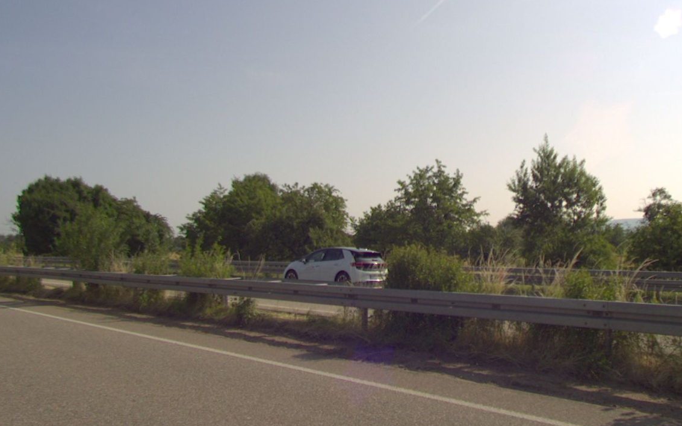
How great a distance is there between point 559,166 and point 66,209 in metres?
58.7

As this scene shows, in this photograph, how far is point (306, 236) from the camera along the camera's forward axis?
4302cm

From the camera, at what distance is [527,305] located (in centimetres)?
683

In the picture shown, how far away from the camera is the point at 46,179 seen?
80.4m

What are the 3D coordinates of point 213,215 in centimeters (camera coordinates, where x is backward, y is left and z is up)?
(-4852, 982, -20)

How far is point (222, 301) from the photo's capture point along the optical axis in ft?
40.3

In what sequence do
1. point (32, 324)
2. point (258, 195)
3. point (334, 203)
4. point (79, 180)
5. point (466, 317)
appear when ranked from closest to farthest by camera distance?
1. point (466, 317)
2. point (32, 324)
3. point (258, 195)
4. point (334, 203)
5. point (79, 180)

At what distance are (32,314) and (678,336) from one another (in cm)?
1286

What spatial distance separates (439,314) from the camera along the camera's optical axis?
7.98 m

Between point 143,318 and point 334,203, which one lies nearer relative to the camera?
point 143,318

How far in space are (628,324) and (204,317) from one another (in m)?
8.18

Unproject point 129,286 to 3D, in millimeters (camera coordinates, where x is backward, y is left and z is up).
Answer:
(-14583, 4853, -1669)

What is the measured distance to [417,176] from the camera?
40506 mm

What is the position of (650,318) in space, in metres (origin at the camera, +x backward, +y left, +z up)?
(-5.79, -3.16, -1.05)

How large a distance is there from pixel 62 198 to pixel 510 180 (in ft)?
183

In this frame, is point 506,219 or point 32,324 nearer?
point 32,324

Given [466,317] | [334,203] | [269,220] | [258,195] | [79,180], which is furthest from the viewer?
[79,180]

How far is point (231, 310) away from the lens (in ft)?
38.3

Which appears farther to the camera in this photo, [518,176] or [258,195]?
[258,195]

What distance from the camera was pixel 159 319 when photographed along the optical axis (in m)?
13.0

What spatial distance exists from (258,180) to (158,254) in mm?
43521

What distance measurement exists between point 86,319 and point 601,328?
1000 centimetres

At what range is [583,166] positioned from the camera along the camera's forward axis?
37475 mm
